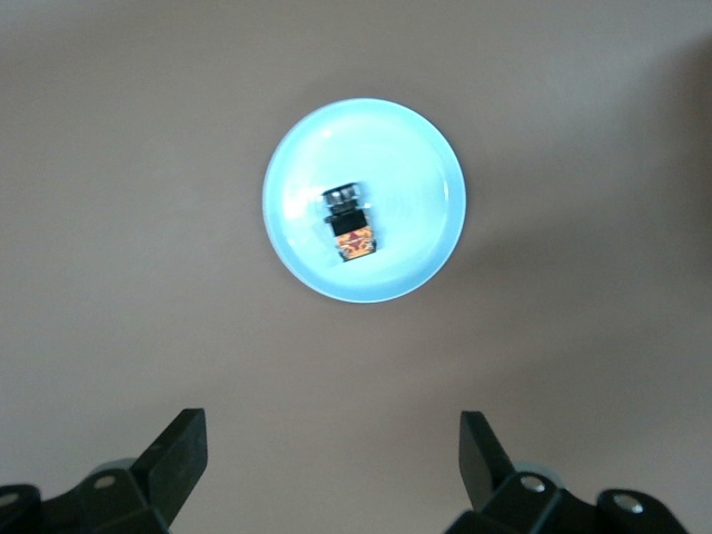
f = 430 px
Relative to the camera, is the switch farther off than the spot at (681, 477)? no
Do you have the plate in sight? yes
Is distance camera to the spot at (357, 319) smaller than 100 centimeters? yes
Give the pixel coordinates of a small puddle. There isn't a small puddle in this view.
